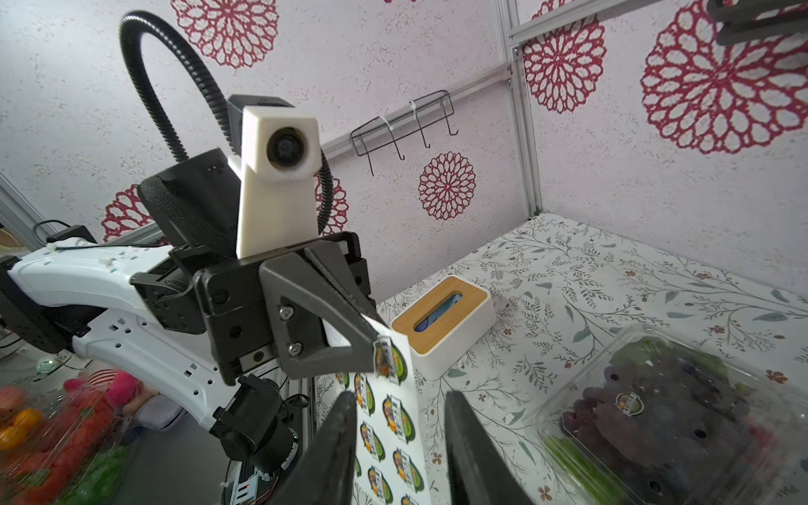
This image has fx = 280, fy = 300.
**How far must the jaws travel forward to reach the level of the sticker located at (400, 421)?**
Looks like 2.1 cm.

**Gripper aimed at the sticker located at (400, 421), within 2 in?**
Yes

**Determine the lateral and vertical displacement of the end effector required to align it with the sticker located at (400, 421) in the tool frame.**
Move the gripper 0.1 cm left and 3.8 cm down.

